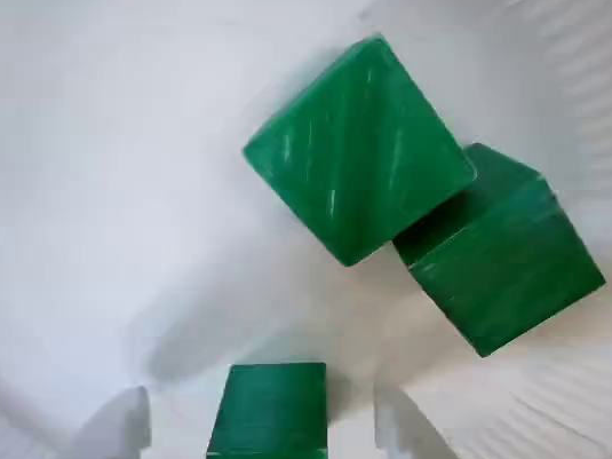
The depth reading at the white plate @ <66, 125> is 7.6 centimetres.
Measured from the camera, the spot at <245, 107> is 7.7 centimetres away.
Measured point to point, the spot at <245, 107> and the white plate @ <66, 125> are 3.5 centimetres apart.
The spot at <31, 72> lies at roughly 7.2 centimetres from the camera.
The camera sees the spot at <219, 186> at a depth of 8.2 centimetres.
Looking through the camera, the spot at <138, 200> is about 8.2 centimetres away.
